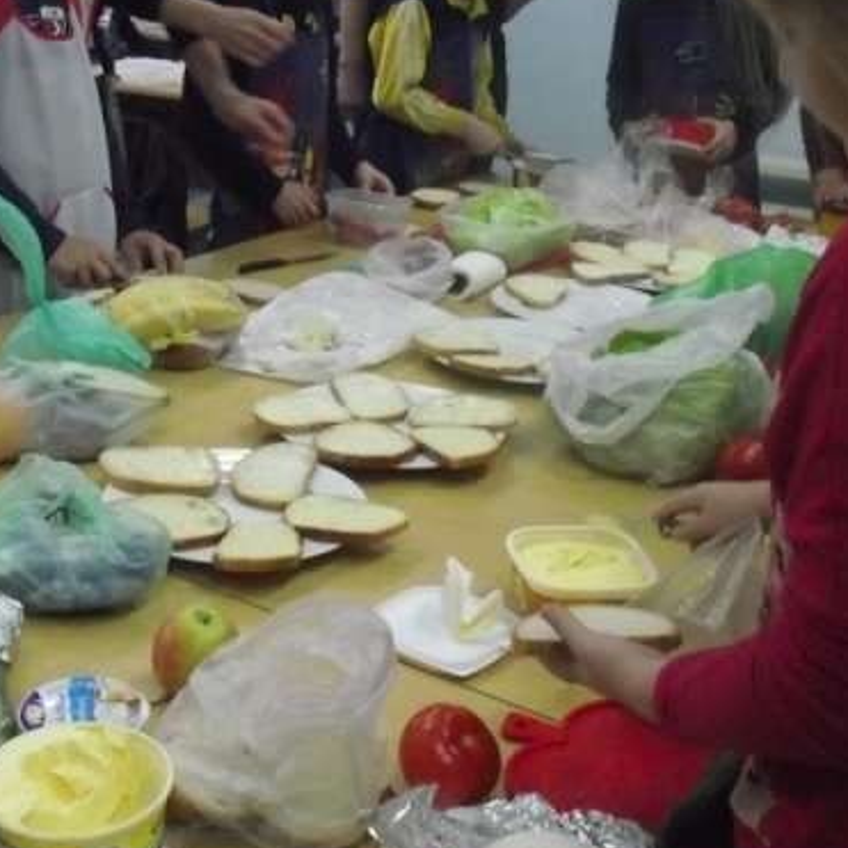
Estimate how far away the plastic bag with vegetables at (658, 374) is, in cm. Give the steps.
Opposite edges: (543, 386), (773, 386)
Actual span ~ 27.3 cm
Span in pixels = 773 - 543 = 230 px
Focal length ~ 1420 px
Depth = focal length * actual span / span in pixels = 1420 * 27.3 / 230 = 168.5 cm
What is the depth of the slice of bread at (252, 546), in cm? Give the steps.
Opposite edges: (214, 551), (302, 542)
Actual span ~ 8.8 cm
Span in pixels = sqrt((302 - 214)**2 + (551 - 542)**2) = 88 px
Depth = focal length * actual span / span in pixels = 1420 * 8.8 / 88 = 142.0 cm
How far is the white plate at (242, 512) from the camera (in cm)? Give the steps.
Opposite edges: (108, 495), (358, 484)
Actual span ~ 27.6 cm
Span in pixels = sqrt((358 - 108)**2 + (495 - 484)**2) = 250 px
Depth = focal length * actual span / span in pixels = 1420 * 27.6 / 250 = 156.8 cm
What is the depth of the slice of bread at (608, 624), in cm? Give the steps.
Opposite edges: (515, 626), (677, 626)
Actual span ~ 14.6 cm
Span in pixels = 677 - 515 = 162 px
Depth = focal length * actual span / span in pixels = 1420 * 14.6 / 162 = 128.0 cm
